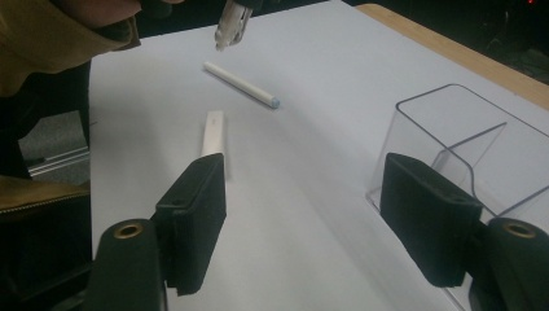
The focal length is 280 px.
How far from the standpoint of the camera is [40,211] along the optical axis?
0.946 feet

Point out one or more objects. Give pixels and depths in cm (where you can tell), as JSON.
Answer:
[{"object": "cap", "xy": [214, 132], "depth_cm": 29.2}, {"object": "container", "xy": [466, 136]}, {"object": "white pen", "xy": [240, 83], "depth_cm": 37.1}]

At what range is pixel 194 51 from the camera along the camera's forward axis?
453mm

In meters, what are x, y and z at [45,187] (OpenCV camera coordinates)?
(-0.263, 0.037, 0.322)

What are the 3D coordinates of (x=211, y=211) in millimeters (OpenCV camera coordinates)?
(-19, 17, 83)

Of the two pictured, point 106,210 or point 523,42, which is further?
point 523,42

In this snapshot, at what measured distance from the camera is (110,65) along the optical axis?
1.382 ft

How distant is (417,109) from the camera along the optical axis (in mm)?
199

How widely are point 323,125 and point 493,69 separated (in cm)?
32.2

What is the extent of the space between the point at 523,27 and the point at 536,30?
0.280 feet

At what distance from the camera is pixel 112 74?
0.40 metres

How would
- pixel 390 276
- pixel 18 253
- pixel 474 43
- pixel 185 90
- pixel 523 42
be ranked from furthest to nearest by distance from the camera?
pixel 523 42
pixel 474 43
pixel 185 90
pixel 18 253
pixel 390 276

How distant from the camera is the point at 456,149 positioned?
0.565ft

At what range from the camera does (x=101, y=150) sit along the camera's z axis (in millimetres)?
300

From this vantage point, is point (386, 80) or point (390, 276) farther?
point (386, 80)

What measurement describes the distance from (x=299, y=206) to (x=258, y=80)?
0.693 ft

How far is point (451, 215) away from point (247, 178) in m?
0.22

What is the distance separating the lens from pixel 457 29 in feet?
4.81
